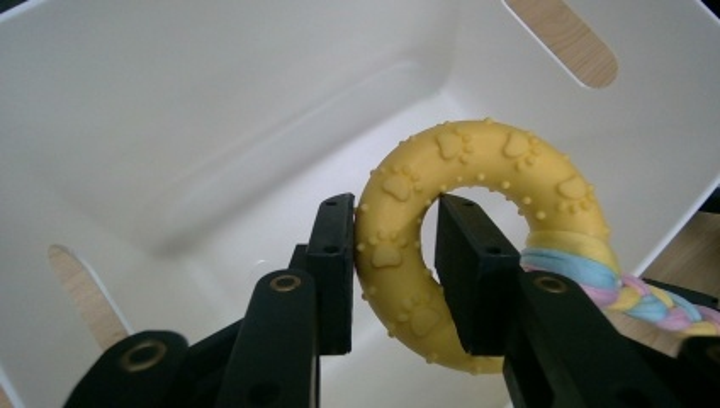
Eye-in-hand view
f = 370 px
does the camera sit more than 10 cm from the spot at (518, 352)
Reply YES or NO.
NO
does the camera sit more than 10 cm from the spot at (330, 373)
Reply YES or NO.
YES
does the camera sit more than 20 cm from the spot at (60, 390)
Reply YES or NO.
NO
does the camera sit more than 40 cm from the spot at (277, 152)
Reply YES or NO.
NO
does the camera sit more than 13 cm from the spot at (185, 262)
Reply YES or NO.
YES
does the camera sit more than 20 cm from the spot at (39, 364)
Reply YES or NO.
NO
